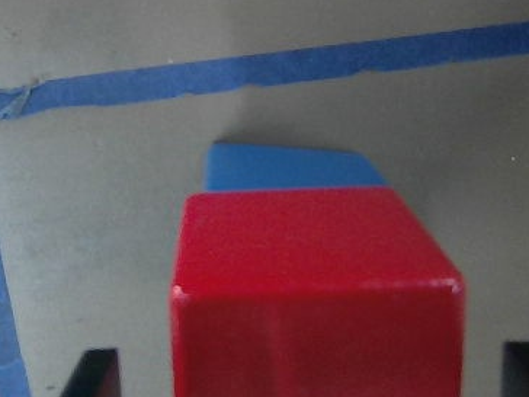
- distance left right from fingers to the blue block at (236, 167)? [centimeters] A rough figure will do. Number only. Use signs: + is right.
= -2
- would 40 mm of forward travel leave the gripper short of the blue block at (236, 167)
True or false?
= False.
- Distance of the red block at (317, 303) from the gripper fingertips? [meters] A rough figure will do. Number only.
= 0.06
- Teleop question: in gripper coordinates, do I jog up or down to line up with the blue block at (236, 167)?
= up
